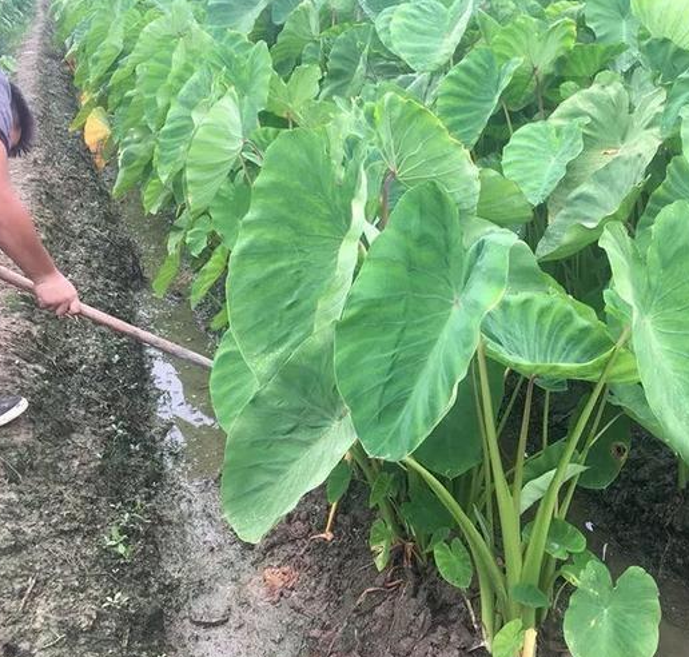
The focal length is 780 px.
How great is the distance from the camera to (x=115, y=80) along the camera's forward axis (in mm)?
3840

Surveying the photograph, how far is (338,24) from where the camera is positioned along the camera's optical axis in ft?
9.25

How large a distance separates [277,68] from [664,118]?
1.78 m

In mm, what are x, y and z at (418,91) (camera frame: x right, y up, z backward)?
(189, 605, -2008)

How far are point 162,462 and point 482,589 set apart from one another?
1419 millimetres

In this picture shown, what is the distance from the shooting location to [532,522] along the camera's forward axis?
157cm

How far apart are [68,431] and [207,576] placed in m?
0.71

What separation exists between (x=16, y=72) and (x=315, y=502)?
25.6ft

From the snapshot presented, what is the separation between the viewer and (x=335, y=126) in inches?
54.7

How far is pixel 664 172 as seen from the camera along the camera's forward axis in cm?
180

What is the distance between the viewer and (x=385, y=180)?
128cm

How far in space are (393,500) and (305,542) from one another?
0.41 m

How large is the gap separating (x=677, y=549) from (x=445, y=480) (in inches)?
26.5

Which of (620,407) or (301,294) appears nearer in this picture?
(301,294)

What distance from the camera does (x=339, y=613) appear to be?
74.9 inches

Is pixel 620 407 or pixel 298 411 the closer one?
pixel 298 411

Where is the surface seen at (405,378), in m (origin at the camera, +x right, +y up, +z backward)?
(0.08, -0.06, -0.98)

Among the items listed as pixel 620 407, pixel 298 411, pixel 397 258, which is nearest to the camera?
pixel 397 258

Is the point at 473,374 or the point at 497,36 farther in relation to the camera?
the point at 497,36

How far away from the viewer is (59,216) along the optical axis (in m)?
4.05

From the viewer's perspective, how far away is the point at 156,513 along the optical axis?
237cm

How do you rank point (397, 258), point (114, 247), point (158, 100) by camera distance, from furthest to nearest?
point (114, 247) > point (158, 100) > point (397, 258)

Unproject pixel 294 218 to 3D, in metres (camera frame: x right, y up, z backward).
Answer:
(-0.07, 0.16, -1.13)
